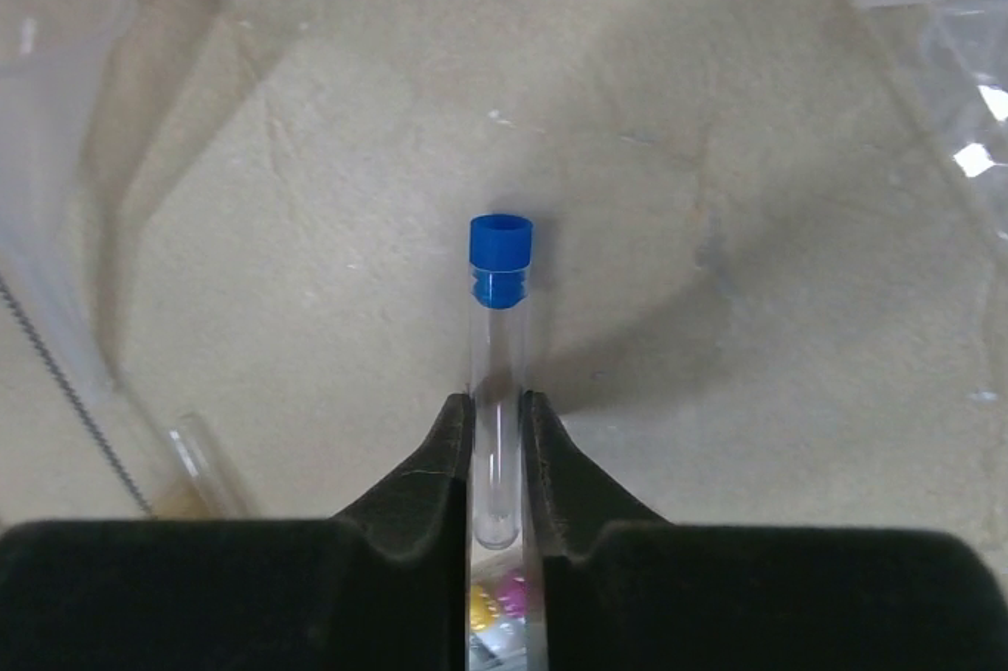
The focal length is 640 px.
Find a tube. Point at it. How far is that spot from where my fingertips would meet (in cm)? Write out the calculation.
Where the fingertips would meet: at (499, 407), depth ≈ 15.0 cm
Tube: at (501, 232), depth ≈ 12.5 cm
Ahead = object depth − fingertip depth = 12.5 − 15.0 = -2.5 cm
Right of the fingertips ≈ 0.1 cm
Down from the fingertips ≈ -3.7 cm
Distance = √(ahead² + right² + down²) = √((-2.5)² + 0.1² + (-3.7)²) = 4.5 cm
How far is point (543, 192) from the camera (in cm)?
13.0
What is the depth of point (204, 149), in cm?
13.9
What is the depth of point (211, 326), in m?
0.159
